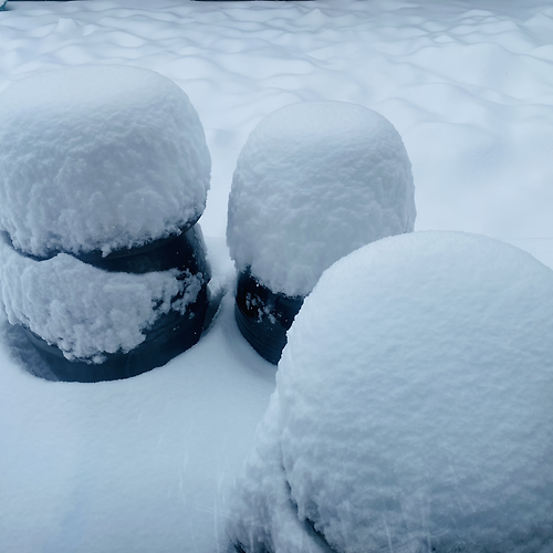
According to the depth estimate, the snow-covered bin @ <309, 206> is 6.6 ft from the camera.
